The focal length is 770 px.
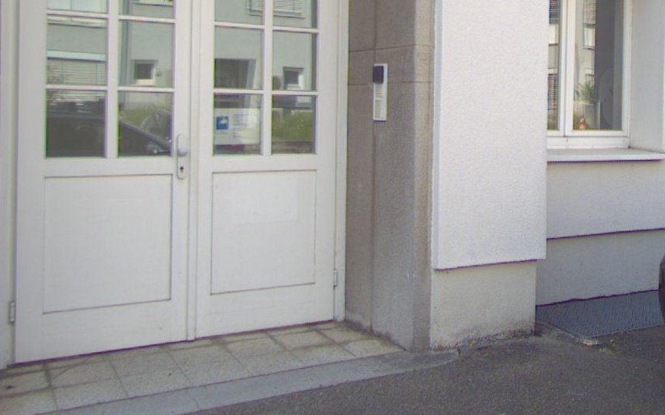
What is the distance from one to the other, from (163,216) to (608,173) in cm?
323

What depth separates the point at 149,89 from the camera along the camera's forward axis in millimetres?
4586

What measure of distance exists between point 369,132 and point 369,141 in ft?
0.21

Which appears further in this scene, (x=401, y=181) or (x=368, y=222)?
(x=368, y=222)

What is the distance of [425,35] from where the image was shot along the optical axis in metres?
4.36

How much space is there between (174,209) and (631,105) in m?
3.73

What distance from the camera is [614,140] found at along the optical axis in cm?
619

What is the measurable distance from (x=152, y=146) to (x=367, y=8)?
149cm

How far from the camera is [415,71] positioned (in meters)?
4.35

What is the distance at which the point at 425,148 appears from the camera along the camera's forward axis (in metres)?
4.43

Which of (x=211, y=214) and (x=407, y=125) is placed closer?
(x=407, y=125)

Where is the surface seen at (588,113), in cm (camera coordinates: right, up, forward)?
(230, 79, 665)

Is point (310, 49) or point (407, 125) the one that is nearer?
point (407, 125)

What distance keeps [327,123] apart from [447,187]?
1.01 m

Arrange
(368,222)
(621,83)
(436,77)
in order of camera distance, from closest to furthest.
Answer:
(436,77) < (368,222) < (621,83)

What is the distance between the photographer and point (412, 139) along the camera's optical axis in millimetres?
4397

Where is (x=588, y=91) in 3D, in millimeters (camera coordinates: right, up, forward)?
(2305, 985, 6643)

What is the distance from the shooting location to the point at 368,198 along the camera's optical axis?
479 centimetres

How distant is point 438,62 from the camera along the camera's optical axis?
171 inches

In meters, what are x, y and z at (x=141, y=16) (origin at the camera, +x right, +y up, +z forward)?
(-1.07, 1.05, 4.49)

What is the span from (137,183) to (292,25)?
50.5 inches

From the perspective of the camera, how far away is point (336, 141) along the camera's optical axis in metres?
5.06

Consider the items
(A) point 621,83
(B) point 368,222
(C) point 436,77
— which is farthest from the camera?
(A) point 621,83
